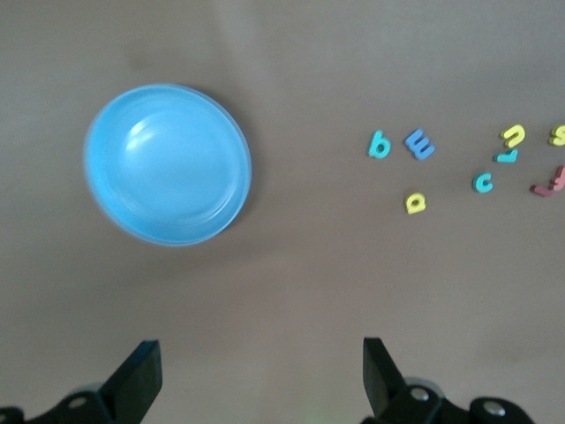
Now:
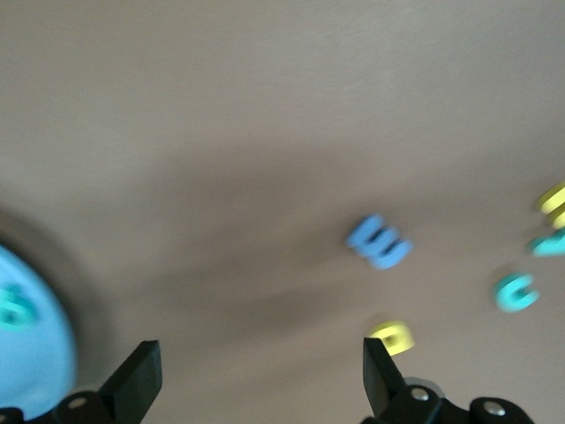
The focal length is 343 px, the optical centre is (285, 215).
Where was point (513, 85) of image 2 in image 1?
[496, 70]
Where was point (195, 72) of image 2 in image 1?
[345, 40]
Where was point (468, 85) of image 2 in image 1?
[475, 67]
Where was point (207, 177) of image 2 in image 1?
[338, 97]
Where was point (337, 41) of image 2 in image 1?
[417, 36]
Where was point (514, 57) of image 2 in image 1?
[498, 57]
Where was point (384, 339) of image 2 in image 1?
[412, 203]
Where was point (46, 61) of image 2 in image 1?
[271, 22]
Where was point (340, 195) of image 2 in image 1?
[403, 116]
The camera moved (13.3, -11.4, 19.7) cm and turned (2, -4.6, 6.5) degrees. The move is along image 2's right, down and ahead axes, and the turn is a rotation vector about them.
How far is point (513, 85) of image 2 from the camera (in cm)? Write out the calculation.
In image 1: (496, 70)
Lens distortion: small
Corrected for the turn = (496, 70) rotated by (-2, 4.6, -6.5) degrees = (514, 51)
Parallax in y = 51 − 85 = -34 px
Pixels from centre = 51 − 215 = -164 px
Depth = (focal length × move down − pixels from centre × move ahead) ÷ parallax = (343 × (-11.4) − (-164) × 19.7) ÷ (-34) = (-3910.2 − (-3230.8)) ÷ (-34) = -679.4 ÷ (-34) = 20.0 cm
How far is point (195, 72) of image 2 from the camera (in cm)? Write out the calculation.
In image 1: (345, 40)
Lens distortion: small
Corrected for the turn = (345, 40) rotated by (-2, 4.6, -6.5) degrees = (353, 45)
Parallax in x = 353 − 195 = 158 px
Pixels from centre = 353 − 285 = 68 px
Depth = (focal length × move right − pixels from centre × move ahead) ÷ parallax = (343 × 13.3 − 68 × 19.7) ÷ 158 = (4561.9 − 1339.6) ÷ 158 = 3222.3 ÷ 158 = 20.4 cm
